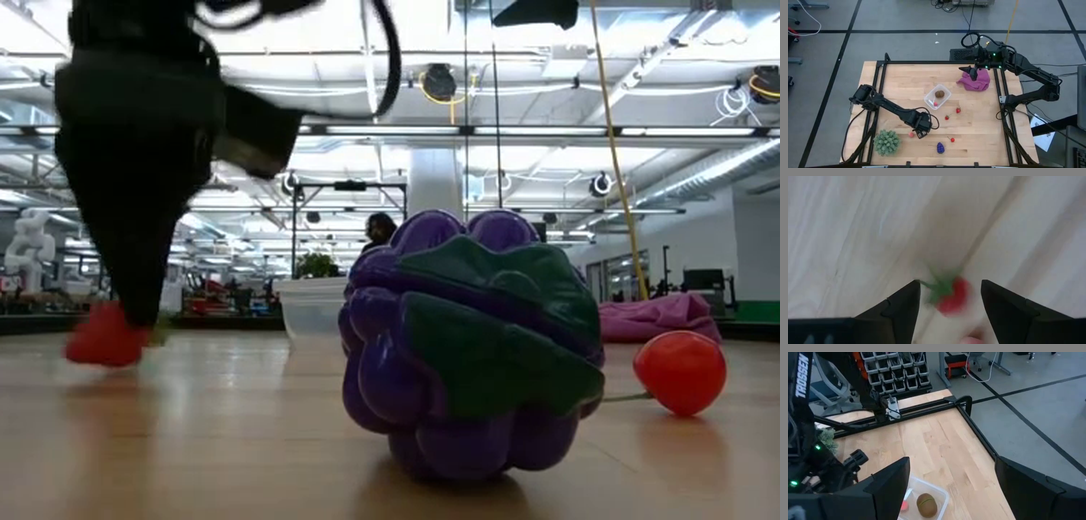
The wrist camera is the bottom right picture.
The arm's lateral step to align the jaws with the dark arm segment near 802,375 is 30.1 cm left.
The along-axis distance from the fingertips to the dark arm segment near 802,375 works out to 25.0 cm.
